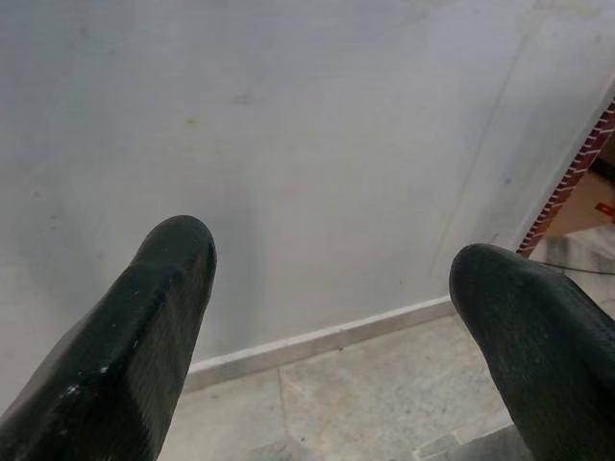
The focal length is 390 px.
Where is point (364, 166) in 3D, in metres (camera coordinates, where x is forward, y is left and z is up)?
(0.698, -0.093, 0.117)

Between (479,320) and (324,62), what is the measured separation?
0.52 meters

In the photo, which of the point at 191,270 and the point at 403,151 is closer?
the point at 191,270

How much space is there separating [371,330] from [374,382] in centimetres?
13.5

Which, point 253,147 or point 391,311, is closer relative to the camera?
point 253,147

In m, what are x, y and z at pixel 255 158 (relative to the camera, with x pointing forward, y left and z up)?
(0.607, 0.089, 0.114)

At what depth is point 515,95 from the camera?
0.73 m

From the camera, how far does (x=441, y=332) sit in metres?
1.13

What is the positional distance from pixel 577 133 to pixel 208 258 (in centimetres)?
101.6

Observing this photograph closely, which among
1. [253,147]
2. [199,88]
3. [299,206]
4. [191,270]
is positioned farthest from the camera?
[299,206]

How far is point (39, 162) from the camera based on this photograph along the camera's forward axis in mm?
488

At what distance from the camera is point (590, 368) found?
6.0 cm

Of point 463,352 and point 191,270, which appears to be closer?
point 191,270

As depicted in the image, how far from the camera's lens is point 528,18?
0.63m

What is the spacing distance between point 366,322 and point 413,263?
208mm

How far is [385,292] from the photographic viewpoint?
0.99m

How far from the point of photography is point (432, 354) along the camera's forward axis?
3.511 ft

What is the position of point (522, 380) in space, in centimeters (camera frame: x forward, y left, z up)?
(7.6, -4.1, -2.9)

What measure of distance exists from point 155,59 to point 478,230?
80.4cm

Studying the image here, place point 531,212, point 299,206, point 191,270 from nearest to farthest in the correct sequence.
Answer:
point 191,270, point 299,206, point 531,212

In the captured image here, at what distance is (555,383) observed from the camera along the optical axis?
0.07 m

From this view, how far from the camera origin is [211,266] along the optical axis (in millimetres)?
99

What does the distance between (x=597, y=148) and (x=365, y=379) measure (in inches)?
30.29
